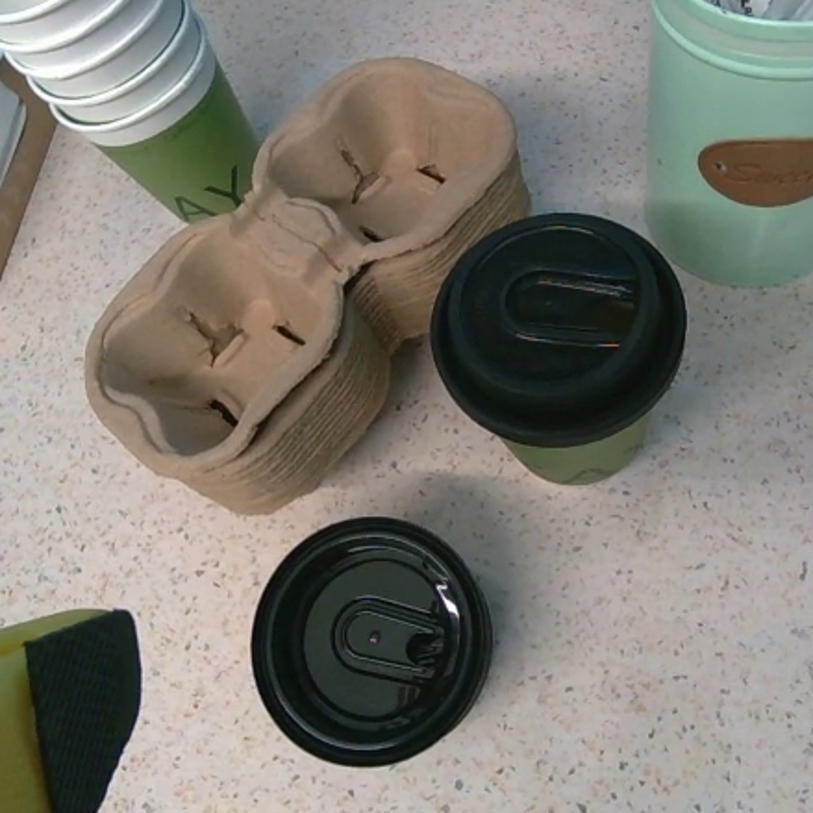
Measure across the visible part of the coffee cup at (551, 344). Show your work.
True span ≈ 8.4 cm
Edge pixels: (503, 442), (612, 223)
Apparent span = √((612 − 503)² + (442 − 223)²) = 245 px
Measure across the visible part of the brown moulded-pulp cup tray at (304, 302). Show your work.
True span ≈ 21.1 cm
Edge pixels: (147, 465), (492, 93)
Apparent span = √((492 − 147)² + (465 − 93)²) = 507 px
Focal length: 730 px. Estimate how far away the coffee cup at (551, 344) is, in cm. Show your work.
Depth = focal length × true span ÷ apparent span = 730 × 8.4 ÷ 245 = 25.0 cm
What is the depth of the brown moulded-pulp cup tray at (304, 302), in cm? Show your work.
Depth = focal length × true span ÷ apparent span = 730 × 21.1 ÷ 507 = 30.4 cm
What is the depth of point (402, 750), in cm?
25.7
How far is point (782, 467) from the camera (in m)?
0.324
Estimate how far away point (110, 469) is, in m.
0.395
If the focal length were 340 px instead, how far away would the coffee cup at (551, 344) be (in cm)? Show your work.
Depth = focal length × true span ÷ apparent span = 340 × 8.4 ÷ 245 = 11.7 cm
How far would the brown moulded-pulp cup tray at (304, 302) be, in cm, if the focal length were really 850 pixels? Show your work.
Depth = focal length × true span ÷ apparent span = 850 × 21.1 ÷ 507 = 35.4 cm
